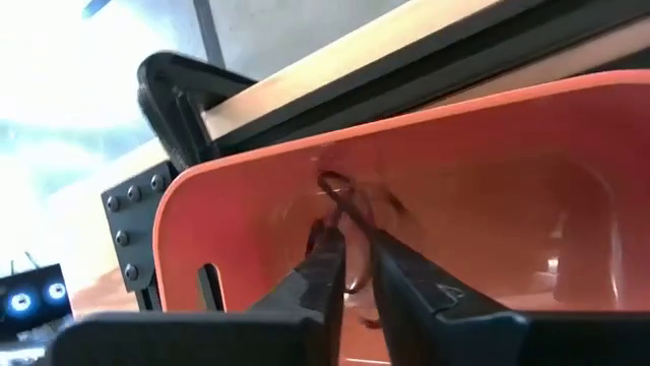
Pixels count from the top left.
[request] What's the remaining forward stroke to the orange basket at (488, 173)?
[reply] around 0.012m
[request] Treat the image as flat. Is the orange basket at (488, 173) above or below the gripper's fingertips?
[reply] above
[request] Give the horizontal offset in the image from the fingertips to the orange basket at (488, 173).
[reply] 0.045m to the right
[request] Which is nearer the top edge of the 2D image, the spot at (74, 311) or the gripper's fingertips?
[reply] the gripper's fingertips
